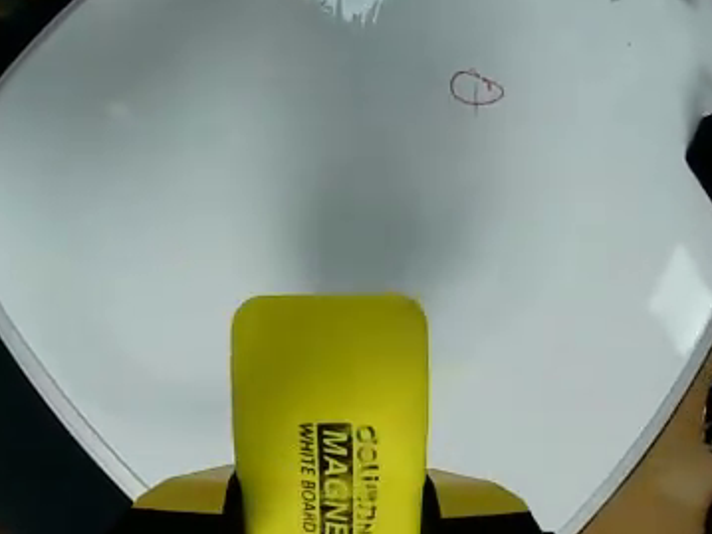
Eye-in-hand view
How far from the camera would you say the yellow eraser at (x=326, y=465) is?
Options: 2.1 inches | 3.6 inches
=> 3.6 inches
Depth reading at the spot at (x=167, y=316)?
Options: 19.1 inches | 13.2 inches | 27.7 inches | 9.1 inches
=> 9.1 inches
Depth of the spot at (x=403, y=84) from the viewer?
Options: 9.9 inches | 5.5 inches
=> 9.9 inches
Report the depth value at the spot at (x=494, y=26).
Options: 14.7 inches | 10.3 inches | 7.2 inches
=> 10.3 inches
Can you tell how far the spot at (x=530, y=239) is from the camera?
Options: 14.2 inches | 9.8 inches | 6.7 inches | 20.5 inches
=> 9.8 inches
